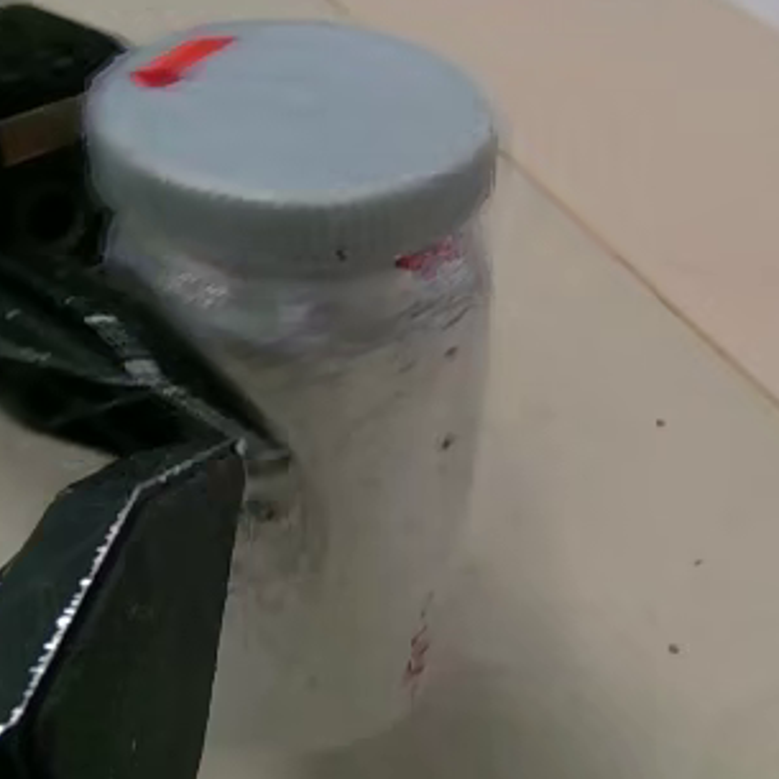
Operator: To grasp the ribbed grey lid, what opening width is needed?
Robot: 2.0 inches
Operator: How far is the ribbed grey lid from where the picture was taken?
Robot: 4.6 inches
